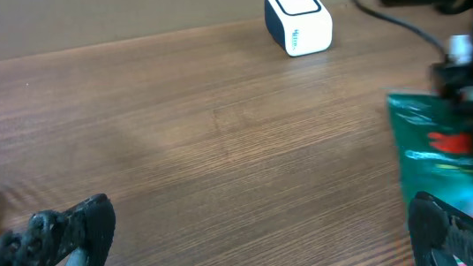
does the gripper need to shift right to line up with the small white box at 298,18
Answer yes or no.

yes

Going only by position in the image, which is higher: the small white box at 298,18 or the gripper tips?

the small white box at 298,18

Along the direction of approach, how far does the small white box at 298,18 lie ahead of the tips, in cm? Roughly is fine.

about 41 cm

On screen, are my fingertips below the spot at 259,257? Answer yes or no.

no

